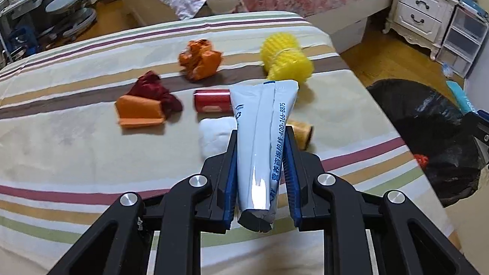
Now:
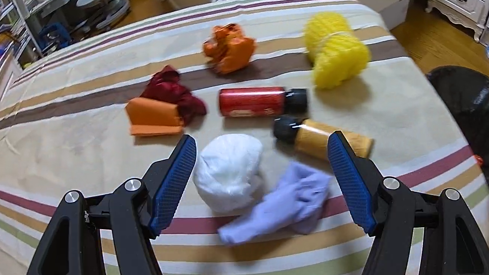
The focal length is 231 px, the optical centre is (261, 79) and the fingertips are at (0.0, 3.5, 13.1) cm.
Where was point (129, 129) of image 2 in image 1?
[117, 122]
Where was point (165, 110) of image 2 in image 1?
[151, 105]
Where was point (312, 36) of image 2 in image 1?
[268, 51]
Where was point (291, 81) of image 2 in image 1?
[251, 86]
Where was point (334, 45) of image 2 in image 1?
[284, 58]
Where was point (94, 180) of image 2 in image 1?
[86, 166]
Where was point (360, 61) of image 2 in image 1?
[305, 71]
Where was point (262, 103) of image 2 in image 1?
[228, 102]
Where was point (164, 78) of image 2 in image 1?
[148, 81]
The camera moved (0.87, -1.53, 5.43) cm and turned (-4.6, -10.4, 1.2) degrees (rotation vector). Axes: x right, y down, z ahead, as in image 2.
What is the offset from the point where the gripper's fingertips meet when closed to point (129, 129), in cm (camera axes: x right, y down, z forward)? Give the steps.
In image 1: (117, 122)
Lens distortion: too large to triangulate
Depth ≈ 18.9 cm
Right of the camera ≈ -12.4 cm
Down from the camera ≈ 4.7 cm
From the fingertips = (right, down, depth) - fingertips = (-12.4, 4.7, 18.9) - (0.0, 3.5, 13.1) = (-12.4, 1.2, 5.8) cm
Would the fingertips close on that exact spot? no
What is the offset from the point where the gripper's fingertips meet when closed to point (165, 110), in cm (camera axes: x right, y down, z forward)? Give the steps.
In image 1: (151, 105)
Lens distortion: too large to triangulate
Depth ≈ 17.6 cm
Right of the camera ≈ -7.8 cm
Down from the camera ≈ 2.5 cm
From the fingertips = (right, down, depth) - fingertips = (-7.8, 2.5, 17.6) - (0.0, 3.5, 13.1) = (-7.8, -1.0, 4.5) cm
Would the fingertips close on that exact spot? no
